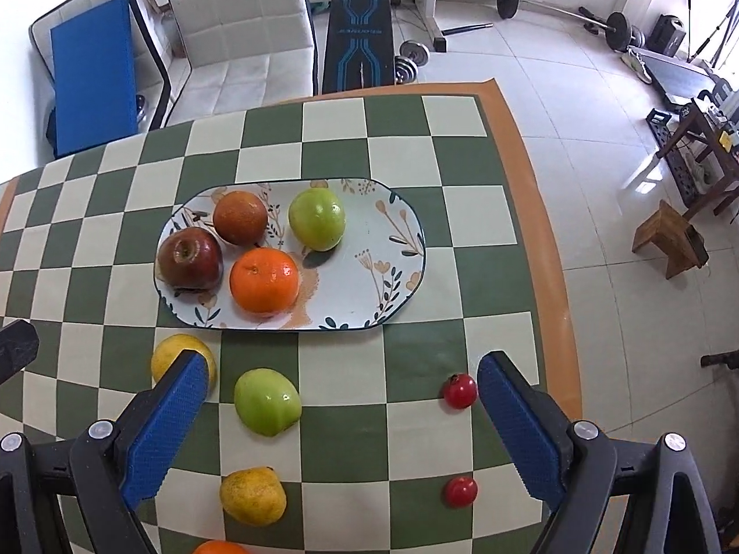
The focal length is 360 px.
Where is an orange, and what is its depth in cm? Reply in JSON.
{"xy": [265, 280], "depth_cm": 29.5}
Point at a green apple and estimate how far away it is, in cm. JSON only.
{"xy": [318, 219], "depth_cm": 31.7}
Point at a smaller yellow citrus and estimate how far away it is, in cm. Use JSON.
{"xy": [252, 496], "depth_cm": 22.9}
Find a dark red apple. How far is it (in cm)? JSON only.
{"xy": [189, 258], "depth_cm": 30.0}
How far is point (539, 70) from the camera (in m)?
1.46
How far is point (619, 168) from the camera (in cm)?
120.9
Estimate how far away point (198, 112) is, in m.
0.86
